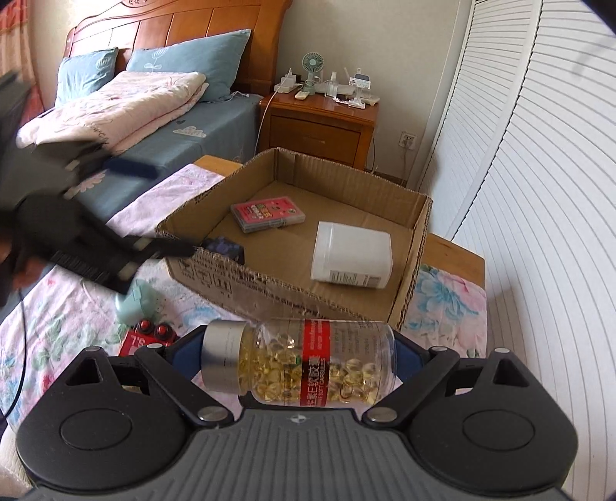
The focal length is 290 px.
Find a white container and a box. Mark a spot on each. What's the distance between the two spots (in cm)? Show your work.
White container: pixel (349, 254), depth ≈ 29.1 cm
Box: pixel (274, 286), depth ≈ 23.5 cm
Difference in the image plane ≈ 7.7 cm
Depth difference = 29.1 − 23.5 = 5.6 cm
Distance = √(difference in the image plane² + depth difference²) = √(7.7² + 5.6²) = 9.5 cm
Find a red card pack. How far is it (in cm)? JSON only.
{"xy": [270, 212], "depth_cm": 37.8}
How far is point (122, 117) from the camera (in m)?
0.699
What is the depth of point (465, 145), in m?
0.836
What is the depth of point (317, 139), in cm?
111.4
